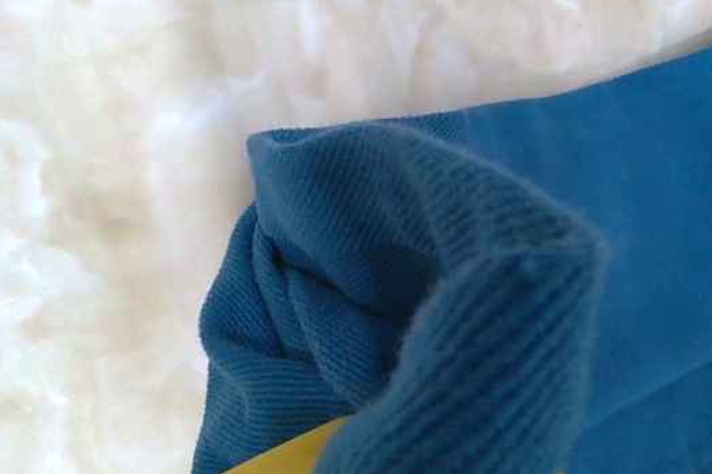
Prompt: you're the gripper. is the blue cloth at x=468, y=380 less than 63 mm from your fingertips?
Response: yes

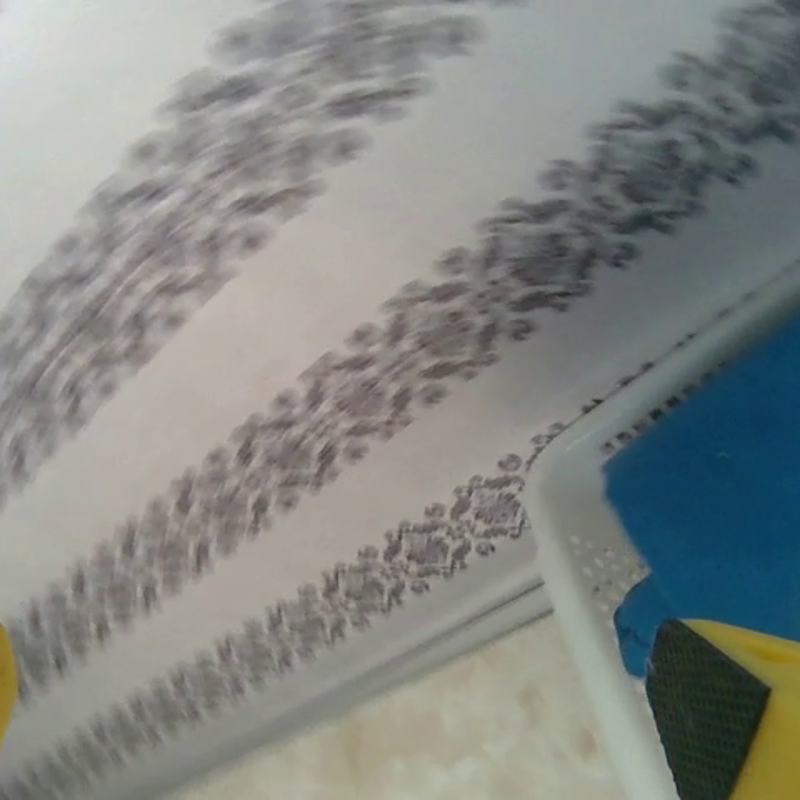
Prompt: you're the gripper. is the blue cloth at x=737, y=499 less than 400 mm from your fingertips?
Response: yes

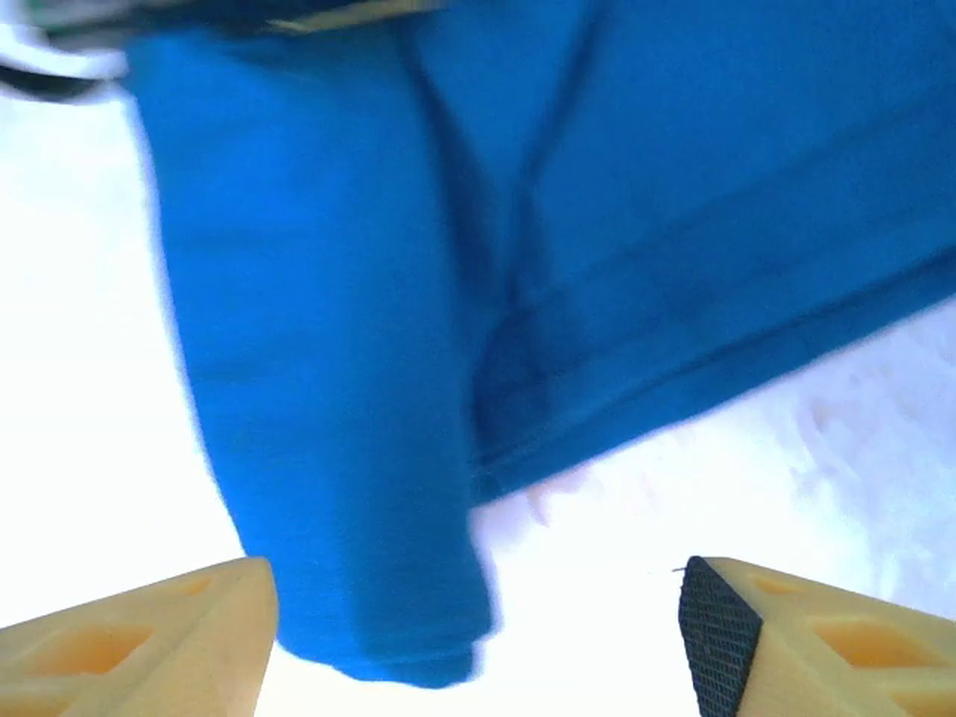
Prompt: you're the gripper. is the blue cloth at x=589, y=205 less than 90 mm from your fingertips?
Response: no

